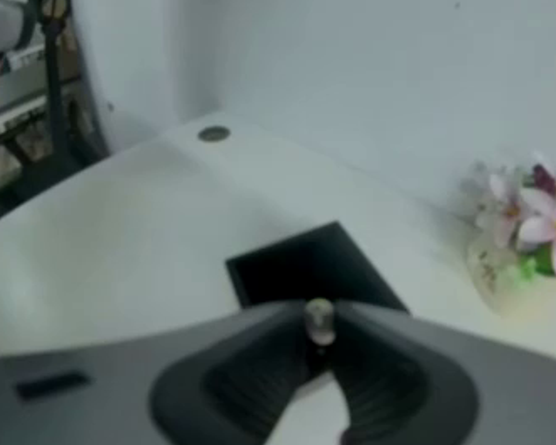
<question>Estimate the camera's range to the spot at (120, 99). Report lengths in metres. Round it. Digits only.</question>
<answer>0.64</answer>
<question>Estimate the distance from the camera to the spot at (195, 116). Report lengths in metres. Round it. Digits only.</question>
<answer>0.71</answer>
<question>Estimate how far from the lens the spot at (168, 89) is. Report lengths in metres. Round it. Digits only.</question>
<answer>0.73</answer>
<question>Estimate the true distance between the spot at (493, 24) and the spot at (348, 239). Report lengths in metres. Round it. Digits only.</question>
<answer>0.30</answer>
<question>which is nearer, the spot at (116, 9) or the spot at (493, 24)</question>
<answer>spot at (493, 24)</answer>
<question>Distance of the spot at (168, 89) relative to the spot at (244, 185)? Report lengths in metres. Round it. Digits only.</question>
<answer>0.57</answer>
